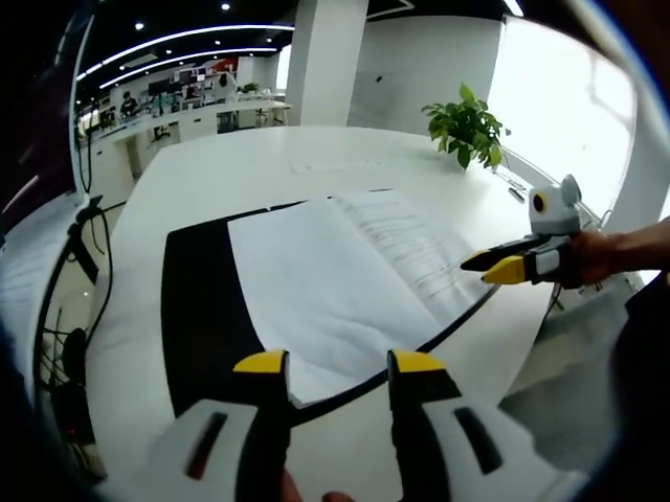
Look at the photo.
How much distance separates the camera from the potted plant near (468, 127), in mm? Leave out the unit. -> 676
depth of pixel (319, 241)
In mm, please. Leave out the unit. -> 315
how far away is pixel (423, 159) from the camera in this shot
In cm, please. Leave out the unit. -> 79.7
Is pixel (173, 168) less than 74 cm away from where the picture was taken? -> yes
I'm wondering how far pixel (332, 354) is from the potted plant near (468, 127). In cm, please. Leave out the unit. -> 94.1
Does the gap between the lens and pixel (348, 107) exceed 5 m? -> no
